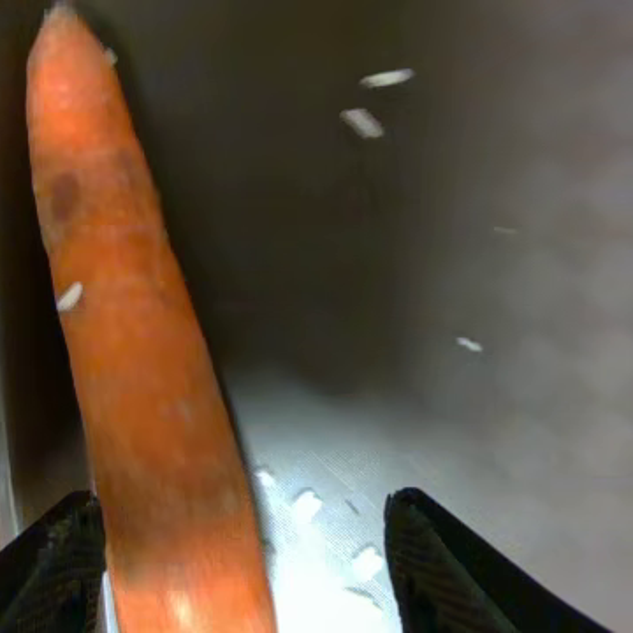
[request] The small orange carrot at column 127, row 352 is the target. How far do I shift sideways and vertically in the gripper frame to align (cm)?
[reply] 1.7 cm to the left / 2.8 cm up
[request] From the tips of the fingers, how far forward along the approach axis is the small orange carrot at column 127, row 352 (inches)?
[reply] 0.3 in
